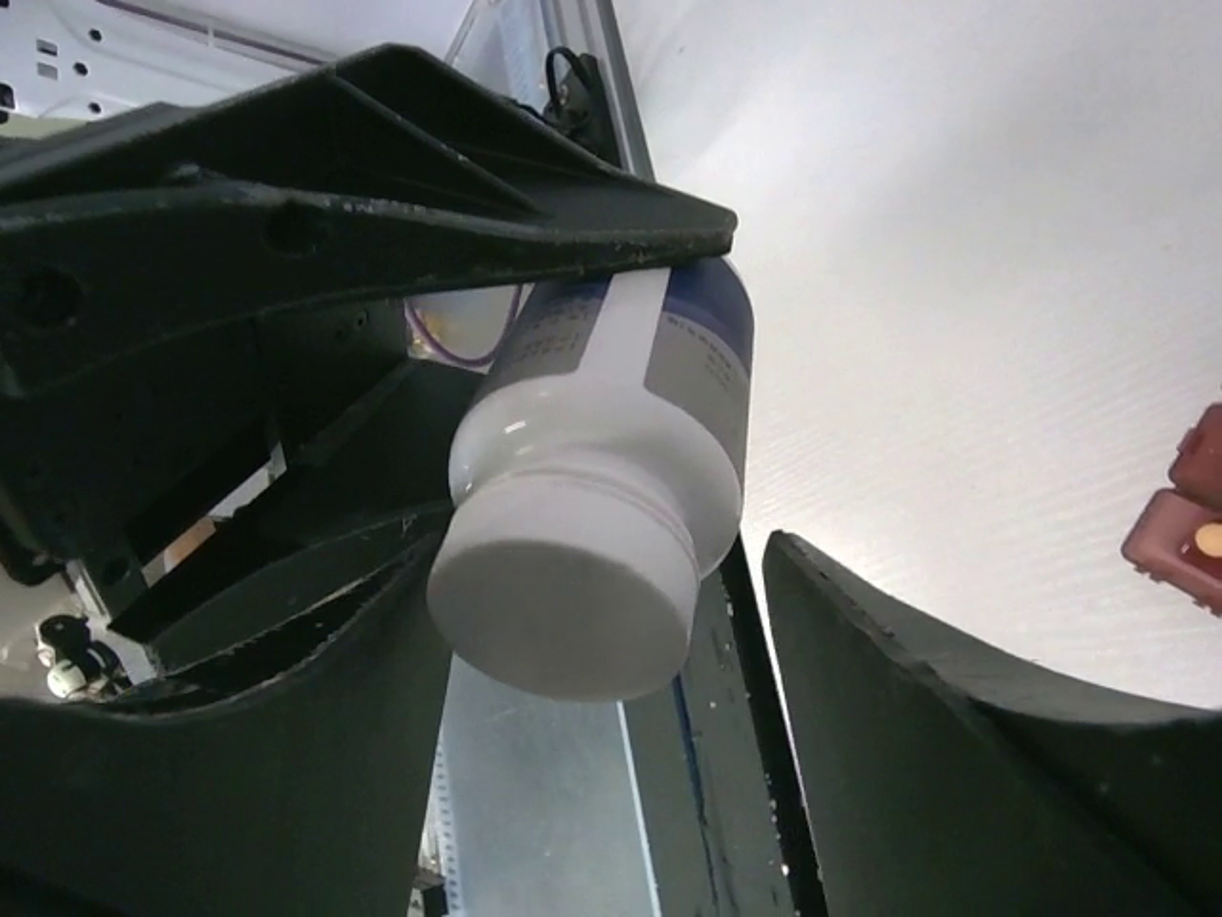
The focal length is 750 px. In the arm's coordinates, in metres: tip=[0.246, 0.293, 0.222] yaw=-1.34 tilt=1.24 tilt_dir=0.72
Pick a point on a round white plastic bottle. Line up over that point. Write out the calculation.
Round white plastic bottle: pixel (600, 444)
Spot straight below the gripper: (1075, 539)
Offset right in the image ≈ 0.033 m (as if seen from straight overhead; perspective puts the point's pixel left of the landing spot)
Offset up in the image ≈ 0.016 m
Image right, in the arm's axes = (cos(yaw), sin(yaw)) = (cos(-1.34), sin(-1.34)) = (0.229, -0.973)
Image up, in the arm's axes = (-sin(yaw), cos(yaw)) = (0.973, 0.229)
Move = offset right · image right + offset up · image up = 0.033 · (0.229, -0.973) + 0.016 · (0.973, 0.229) = (0.023, -0.028) m
New position = tip + move = (0.246, 0.293) + (0.023, -0.028) = (0.269, 0.265) m
Length of the move = √(0.023² + (-0.028)²) = 0.036 m
Lined up to begin with (within 0.02 m)? 0.036 ≥ 0.02, so no
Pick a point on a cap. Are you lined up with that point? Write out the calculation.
Cap: pixel (566, 577)
Spot straight below the gripper: (1075, 539)
Offset right in the image ≈ 0.036 m (as if seen from straight overhead; perspective puts the point's pixel left of the landing spot)
Offset up in the image ≈ -0.003 m
Image right, in the arm's axes = (cos(yaw), sin(yaw)) = (cos(-1.34), sin(-1.34)) = (0.229, -0.973)
Image up, in the arm's axes = (-sin(yaw), cos(yaw)) = (0.973, 0.229)
Move = offset right · image right + offset up · image up = 0.036 · (0.229, -0.973) + (-0.003) · (0.973, 0.229) = (0.005, -0.036) m
New position = tip + move = (0.246, 0.293) + (0.005, -0.036) = (0.251, 0.257) m
Length of the move = √(0.005² + (-0.036)²) = 0.036 m
Lined up (within 0.02 m)? 0.036 ≥ 0.02, so no
